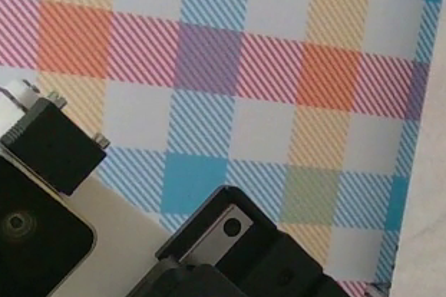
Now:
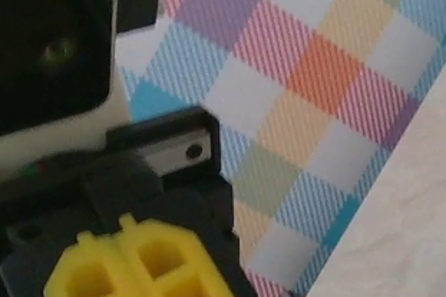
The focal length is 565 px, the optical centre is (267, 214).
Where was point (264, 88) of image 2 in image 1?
[278, 113]
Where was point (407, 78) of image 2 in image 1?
[406, 46]
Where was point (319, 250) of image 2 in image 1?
[385, 236]
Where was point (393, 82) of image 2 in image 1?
[394, 56]
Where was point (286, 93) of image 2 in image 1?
[300, 110]
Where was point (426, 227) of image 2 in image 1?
out of view
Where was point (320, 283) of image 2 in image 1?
[400, 269]
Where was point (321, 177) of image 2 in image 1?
[362, 170]
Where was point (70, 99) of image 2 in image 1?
moved
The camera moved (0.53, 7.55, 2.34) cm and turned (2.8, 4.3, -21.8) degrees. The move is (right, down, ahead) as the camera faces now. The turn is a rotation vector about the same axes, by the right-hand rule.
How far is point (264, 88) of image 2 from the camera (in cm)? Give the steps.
In image 1: (278, 113)
Lens distortion: small
Without the rotation = (278, 113) rotated by (-2.8, -4.3, 21.8) degrees = (268, 144)
Shift in y = 144 - 88 = 56 px
Pixels from centre = 144 - 214 = -70 px
Depth = (focal length · move down - pixels from centre · move ahead) / shift = (565 · 7.55 - (-70) · 2.34) / 56 = (4265.75 - (-163.8)) / 56 = 4429.55 / 56 = 79.1 cm
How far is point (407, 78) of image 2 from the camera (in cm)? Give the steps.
In image 1: (406, 46)
Lens distortion: small
Without the rotation = (406, 46) rotated by (-2.8, -4.3, 21.8) degrees = (407, 131)
Shift in y = 131 - 78 = 53 px
Pixels from centre = 131 - 214 = -83 px
Depth = (focal length · move down - pixels from centre · move ahead) / shift = (565 · 7.55 - (-83) · 2.34) / 53 = (4265.75 - (-194.22)) / 53 = 4459.97 / 53 = 84.2 cm
